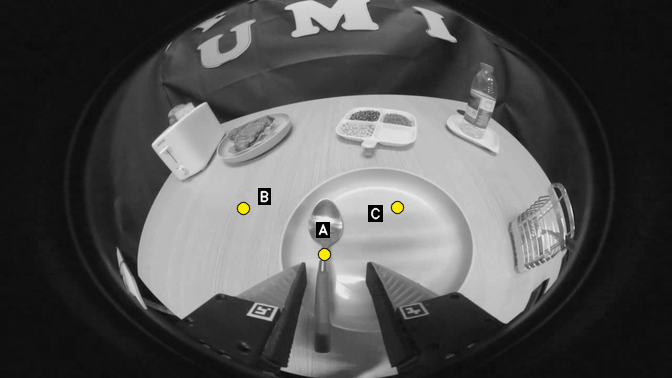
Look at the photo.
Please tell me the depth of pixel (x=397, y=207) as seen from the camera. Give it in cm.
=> approx. 19.9 centimetres
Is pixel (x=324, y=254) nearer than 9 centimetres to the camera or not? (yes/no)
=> no
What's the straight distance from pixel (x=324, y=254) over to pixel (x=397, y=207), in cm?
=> approx. 10.7 centimetres
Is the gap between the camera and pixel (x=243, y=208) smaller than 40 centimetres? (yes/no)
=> yes
